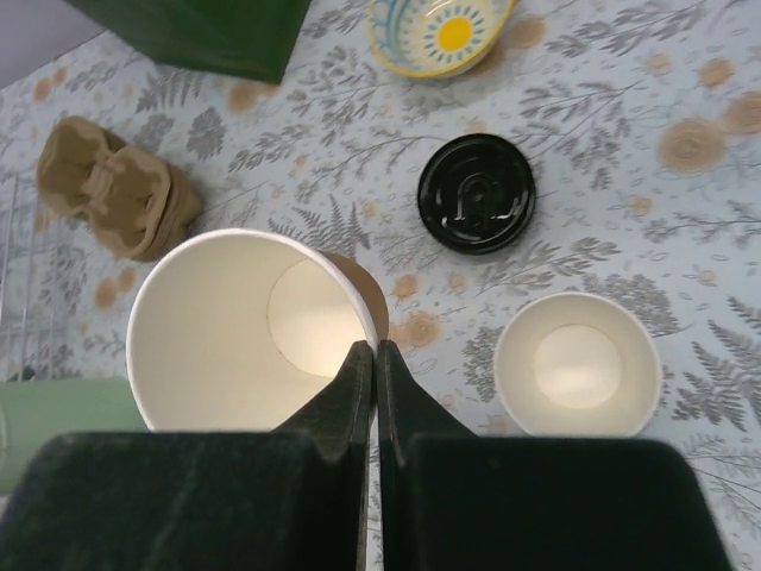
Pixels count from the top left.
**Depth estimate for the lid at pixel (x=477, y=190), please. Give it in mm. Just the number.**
365

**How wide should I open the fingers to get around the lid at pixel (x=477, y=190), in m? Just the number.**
0.088

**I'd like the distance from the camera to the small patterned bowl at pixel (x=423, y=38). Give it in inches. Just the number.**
16.2

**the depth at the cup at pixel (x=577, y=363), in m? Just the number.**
0.336

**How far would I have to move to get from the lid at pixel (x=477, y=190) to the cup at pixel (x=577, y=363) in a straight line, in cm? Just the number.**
14.9

